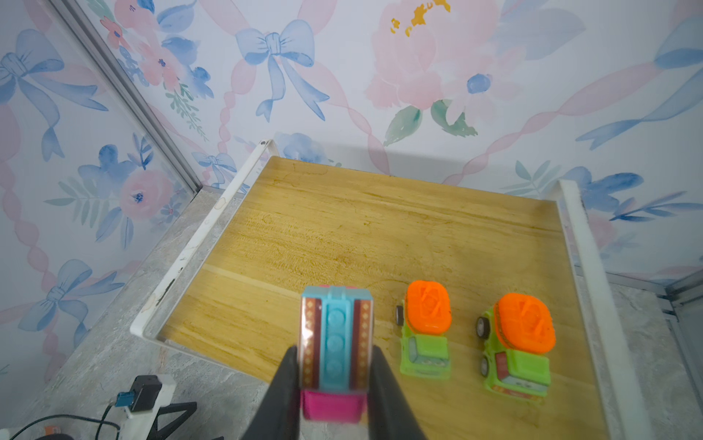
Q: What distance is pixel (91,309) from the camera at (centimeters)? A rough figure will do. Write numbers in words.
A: sixty centimetres
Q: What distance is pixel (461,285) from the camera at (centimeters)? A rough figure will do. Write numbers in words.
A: nineteen centimetres
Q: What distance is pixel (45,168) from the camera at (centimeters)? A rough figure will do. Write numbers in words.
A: forty-eight centimetres
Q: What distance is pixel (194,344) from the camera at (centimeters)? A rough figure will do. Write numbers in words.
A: eighteen centimetres
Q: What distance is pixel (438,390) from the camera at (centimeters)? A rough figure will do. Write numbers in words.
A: fifteen centimetres
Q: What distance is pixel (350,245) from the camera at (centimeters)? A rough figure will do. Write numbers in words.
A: twenty-two centimetres
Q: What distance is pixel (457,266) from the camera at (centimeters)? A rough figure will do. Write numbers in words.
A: twenty centimetres
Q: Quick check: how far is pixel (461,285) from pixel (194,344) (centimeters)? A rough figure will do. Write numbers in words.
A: twenty centimetres
